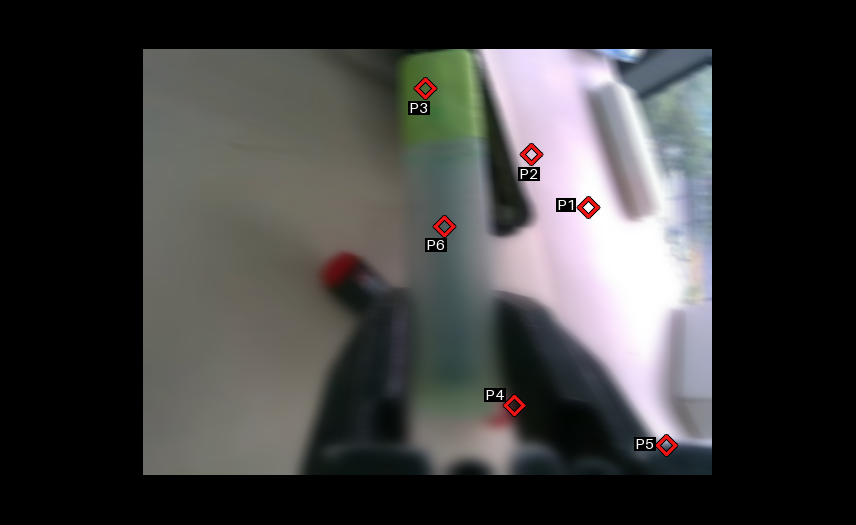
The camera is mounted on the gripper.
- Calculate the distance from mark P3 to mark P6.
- Close to 40 millimeters.
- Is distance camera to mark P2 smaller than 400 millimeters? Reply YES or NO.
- YES
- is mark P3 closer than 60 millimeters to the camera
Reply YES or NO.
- NO
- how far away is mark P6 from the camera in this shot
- Maybe 91 millimeters.
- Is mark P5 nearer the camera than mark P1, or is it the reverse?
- Mark P5 is closest.
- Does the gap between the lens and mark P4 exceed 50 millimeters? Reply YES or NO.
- YES
